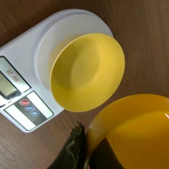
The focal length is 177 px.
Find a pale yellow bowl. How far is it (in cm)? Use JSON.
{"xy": [86, 72], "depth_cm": 29.5}
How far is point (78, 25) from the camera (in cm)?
26.0
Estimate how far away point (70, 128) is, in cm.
38.5
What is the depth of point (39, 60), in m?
0.25
